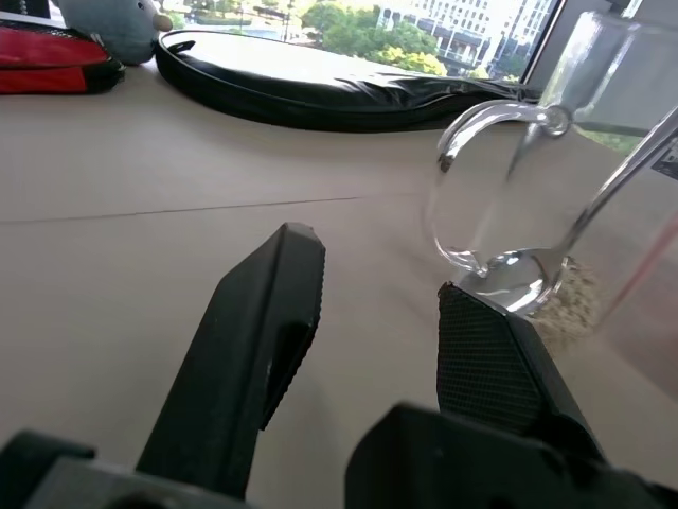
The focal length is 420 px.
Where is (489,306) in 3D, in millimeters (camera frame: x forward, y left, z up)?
(86, -31, -11)

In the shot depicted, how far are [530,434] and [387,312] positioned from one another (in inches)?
4.36

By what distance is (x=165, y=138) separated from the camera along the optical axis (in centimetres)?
29.0

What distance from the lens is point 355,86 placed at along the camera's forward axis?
411mm

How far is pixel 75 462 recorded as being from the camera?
4.5cm

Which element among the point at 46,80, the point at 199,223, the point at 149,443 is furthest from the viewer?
the point at 46,80

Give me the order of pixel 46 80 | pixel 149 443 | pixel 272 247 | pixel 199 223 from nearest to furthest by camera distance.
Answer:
pixel 149 443 < pixel 272 247 < pixel 199 223 < pixel 46 80

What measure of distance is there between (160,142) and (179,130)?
0.028 metres

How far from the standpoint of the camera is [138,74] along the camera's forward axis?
0.400m

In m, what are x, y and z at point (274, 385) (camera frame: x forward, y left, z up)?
(0.064, 0.010, -0.020)

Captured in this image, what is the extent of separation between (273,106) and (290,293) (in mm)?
316

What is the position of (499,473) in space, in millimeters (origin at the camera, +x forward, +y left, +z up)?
(50, -20, -27)

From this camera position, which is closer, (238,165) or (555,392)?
(555,392)

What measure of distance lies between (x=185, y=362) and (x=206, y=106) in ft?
1.146

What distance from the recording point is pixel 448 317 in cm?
9.7

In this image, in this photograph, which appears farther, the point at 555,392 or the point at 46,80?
the point at 46,80

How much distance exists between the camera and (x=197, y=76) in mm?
353

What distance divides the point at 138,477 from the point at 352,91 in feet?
1.290

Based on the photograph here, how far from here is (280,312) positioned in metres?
0.066

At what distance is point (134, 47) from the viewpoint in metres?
0.386

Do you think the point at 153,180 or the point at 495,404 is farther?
the point at 153,180

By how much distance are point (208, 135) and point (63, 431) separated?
250mm

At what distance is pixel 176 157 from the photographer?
27.0cm
